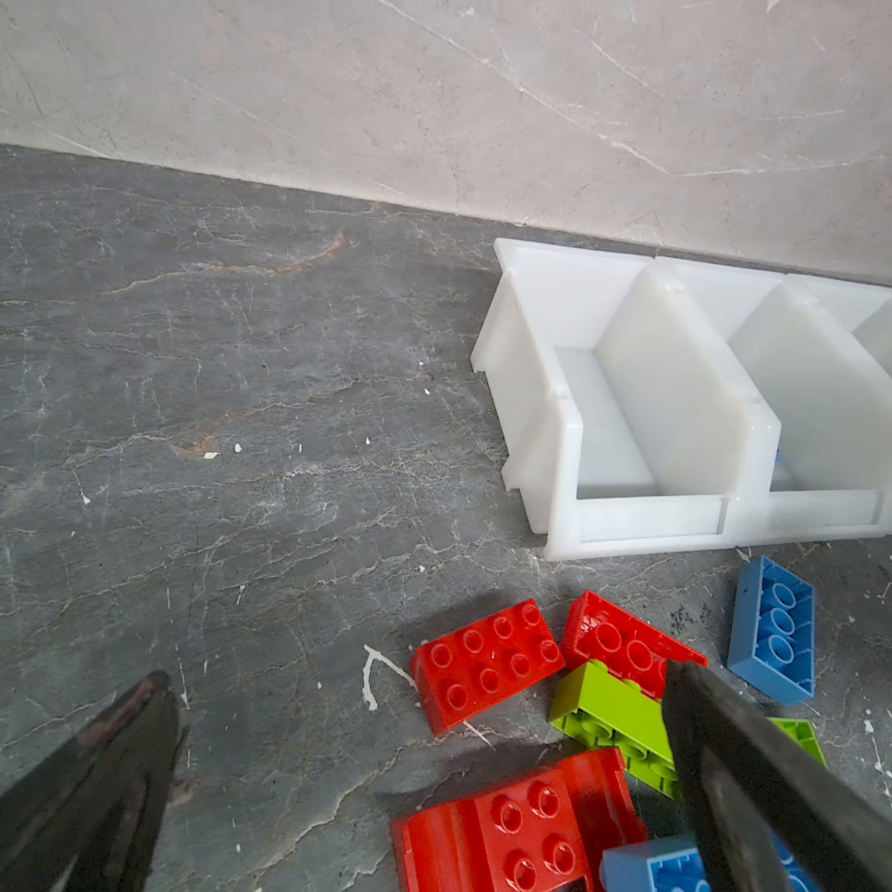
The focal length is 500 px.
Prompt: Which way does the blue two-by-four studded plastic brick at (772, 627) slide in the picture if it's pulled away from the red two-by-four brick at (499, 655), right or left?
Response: Right

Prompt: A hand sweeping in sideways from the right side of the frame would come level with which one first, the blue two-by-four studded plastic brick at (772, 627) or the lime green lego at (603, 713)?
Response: The blue two-by-four studded plastic brick

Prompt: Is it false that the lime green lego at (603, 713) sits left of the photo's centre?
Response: Yes

